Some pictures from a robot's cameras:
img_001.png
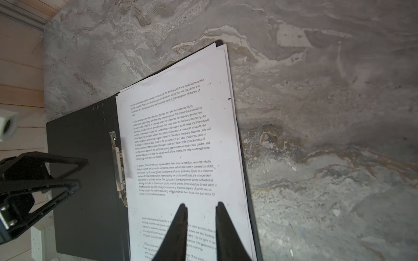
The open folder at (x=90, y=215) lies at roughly 0.325 metres from the camera.
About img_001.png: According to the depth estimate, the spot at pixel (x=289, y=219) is 0.149 metres from the camera.
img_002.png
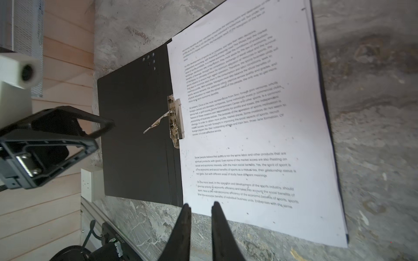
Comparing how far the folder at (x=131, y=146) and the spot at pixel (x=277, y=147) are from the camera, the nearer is the spot at pixel (x=277, y=147).
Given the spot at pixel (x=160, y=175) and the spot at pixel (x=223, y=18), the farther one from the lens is the spot at pixel (x=160, y=175).
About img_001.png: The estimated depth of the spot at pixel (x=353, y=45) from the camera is 0.126 metres.
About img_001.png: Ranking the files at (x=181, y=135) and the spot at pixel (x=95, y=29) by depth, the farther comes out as the spot at pixel (x=95, y=29).
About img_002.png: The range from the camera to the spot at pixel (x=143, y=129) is 0.339 metres.
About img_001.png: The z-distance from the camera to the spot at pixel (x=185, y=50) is 0.210 metres.
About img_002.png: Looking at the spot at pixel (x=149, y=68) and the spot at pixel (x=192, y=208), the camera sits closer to the spot at pixel (x=192, y=208).
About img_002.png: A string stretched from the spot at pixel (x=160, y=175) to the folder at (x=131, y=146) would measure 0.118 metres.
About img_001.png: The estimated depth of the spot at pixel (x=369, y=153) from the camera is 0.122 metres.
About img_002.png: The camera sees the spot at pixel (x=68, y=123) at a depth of 0.229 metres.
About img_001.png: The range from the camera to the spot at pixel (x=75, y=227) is 0.345 metres.
